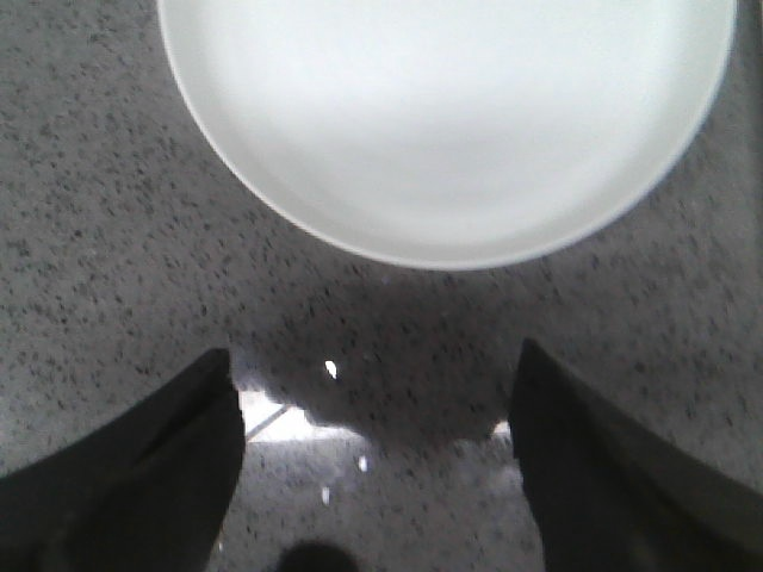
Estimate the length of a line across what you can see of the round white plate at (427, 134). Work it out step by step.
Actual size ≈ 15.2 cm
Edge pixels: (205, 134), (693, 134)
Apparent size = 693 − 205 = 488 px
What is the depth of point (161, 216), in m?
0.209
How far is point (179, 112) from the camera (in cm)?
21.3
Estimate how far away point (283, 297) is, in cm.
20.4
